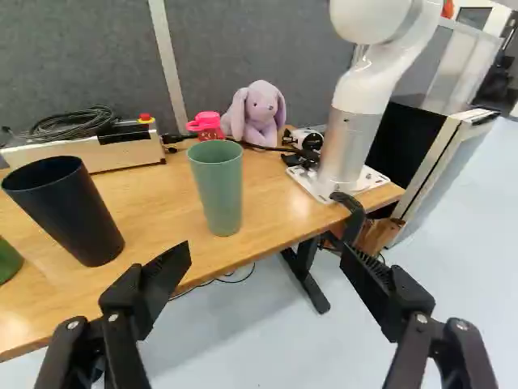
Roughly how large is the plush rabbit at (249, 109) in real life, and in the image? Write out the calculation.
Physical size: about 19.6 cm
Endpoints: (231, 103), (284, 122)
Apparent size = sqrt((284 - 231)^2 + (122 - 103)^2) = 56 px
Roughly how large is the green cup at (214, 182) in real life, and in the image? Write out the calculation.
Physical size: about 16.9 cm
Endpoints: (214, 140), (214, 233)
Apparent size = 233 - 140 = 93 px
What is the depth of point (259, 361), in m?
0.74
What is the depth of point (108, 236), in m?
0.30
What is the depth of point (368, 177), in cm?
53.2
